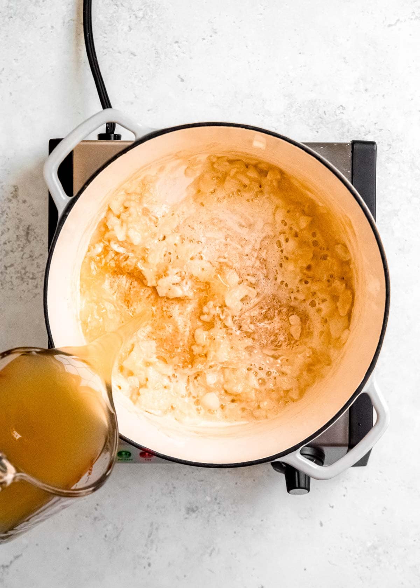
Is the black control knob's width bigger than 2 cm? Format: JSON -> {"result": true}
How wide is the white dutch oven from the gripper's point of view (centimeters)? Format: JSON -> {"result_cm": 24.4}
